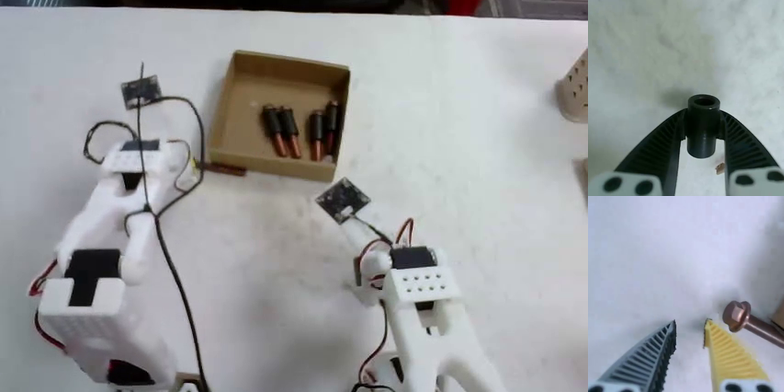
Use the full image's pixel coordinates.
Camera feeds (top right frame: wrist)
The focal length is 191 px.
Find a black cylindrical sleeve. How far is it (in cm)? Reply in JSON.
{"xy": [703, 130], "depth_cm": 11.8}
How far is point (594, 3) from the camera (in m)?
0.117
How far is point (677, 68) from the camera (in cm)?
13.1
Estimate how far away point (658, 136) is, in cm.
10.1
